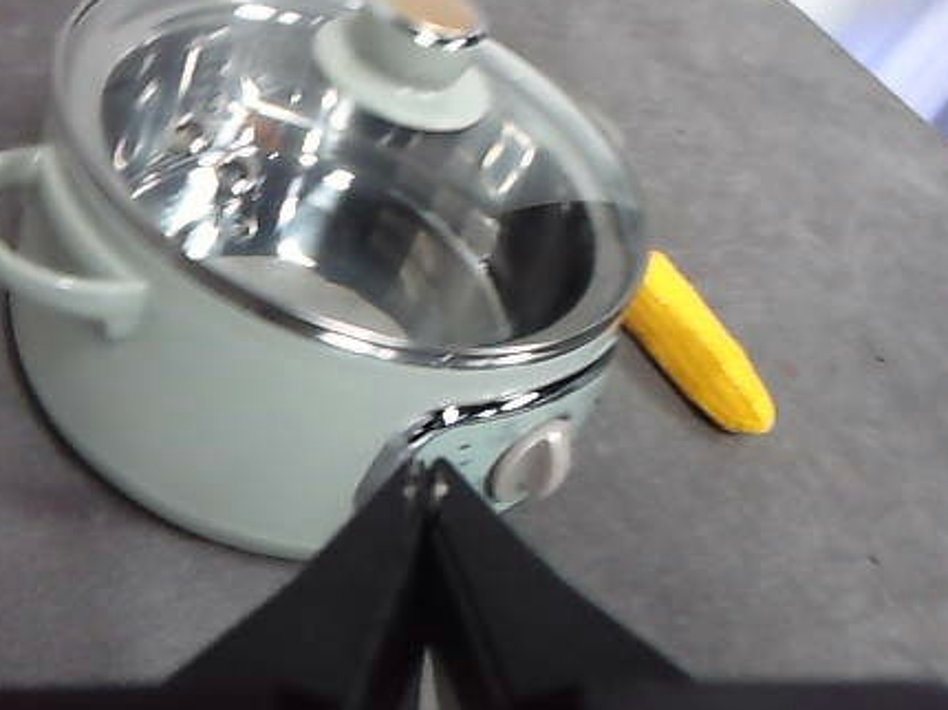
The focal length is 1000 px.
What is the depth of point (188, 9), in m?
0.42
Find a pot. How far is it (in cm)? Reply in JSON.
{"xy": [254, 400], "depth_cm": 31.8}
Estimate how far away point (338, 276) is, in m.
0.51
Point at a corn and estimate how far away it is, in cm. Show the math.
Pixel: (702, 345)
Edge pixels: (669, 378), (727, 327)
Apparent span = √((727 - 669)² + (378 - 327)²) = 77 px
Real span ≈ 4.3 cm
Depth = focal length × real span / apparent span = 1000 × 4.3 / 77 = 55.8 cm
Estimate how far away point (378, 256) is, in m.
0.51
